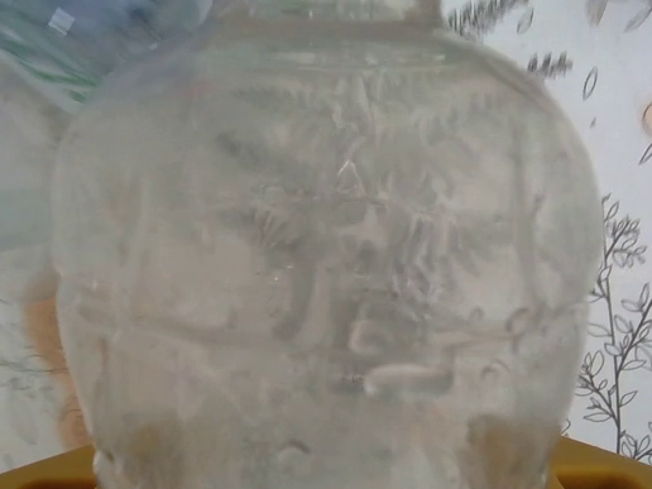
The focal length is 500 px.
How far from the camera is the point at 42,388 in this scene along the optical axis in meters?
0.180

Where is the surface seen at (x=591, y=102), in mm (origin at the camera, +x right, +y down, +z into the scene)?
(69, -36, 131)

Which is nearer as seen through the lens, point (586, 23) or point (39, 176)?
point (586, 23)

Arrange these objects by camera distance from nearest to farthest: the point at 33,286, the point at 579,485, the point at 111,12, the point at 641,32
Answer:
1. the point at 579,485
2. the point at 641,32
3. the point at 111,12
4. the point at 33,286

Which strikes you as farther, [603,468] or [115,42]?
[115,42]

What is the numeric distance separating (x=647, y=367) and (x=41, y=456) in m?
0.211

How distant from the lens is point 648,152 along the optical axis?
0.426 feet

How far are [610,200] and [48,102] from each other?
0.171 metres

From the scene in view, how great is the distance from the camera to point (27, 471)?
0.071m

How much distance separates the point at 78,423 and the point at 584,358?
0.568ft

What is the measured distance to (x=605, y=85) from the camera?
0.129m

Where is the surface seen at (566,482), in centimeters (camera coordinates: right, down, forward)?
(3.4, 3.4, 6.9)

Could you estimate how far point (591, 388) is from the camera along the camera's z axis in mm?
143

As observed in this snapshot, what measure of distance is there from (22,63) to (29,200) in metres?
0.044

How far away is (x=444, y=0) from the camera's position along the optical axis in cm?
13.3

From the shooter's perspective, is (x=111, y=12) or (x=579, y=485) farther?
(x=111, y=12)

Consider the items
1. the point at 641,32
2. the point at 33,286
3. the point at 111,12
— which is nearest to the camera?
the point at 641,32

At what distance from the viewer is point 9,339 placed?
179 millimetres

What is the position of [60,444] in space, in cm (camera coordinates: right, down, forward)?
(-10.1, 7.6, 18.3)

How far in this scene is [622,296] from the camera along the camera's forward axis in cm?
13.7

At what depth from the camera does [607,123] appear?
0.429 feet

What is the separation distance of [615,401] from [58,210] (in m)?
0.173
